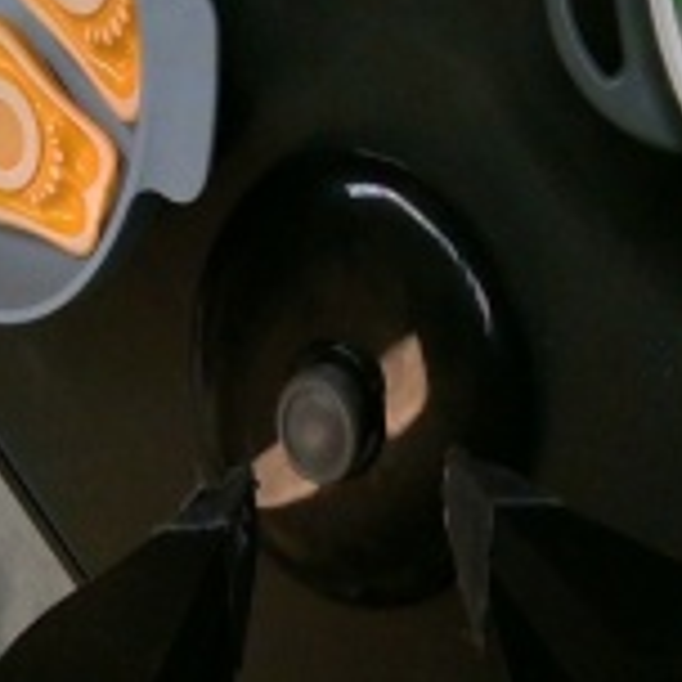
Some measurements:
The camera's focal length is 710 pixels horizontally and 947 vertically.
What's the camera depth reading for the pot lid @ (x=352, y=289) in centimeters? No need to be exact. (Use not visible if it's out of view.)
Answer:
21 cm
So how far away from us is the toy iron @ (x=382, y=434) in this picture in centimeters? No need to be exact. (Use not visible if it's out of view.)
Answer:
not visible
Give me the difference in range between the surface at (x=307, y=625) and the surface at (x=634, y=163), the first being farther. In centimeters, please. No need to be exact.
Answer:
7 cm
